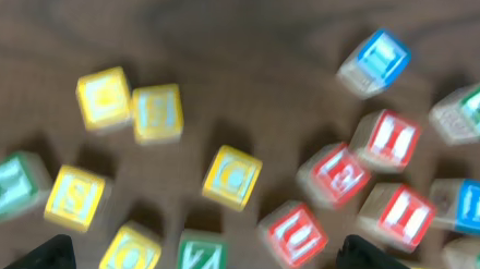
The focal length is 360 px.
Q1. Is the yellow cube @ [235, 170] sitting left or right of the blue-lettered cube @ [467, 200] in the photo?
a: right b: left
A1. b

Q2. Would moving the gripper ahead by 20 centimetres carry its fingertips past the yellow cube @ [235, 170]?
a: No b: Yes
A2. b

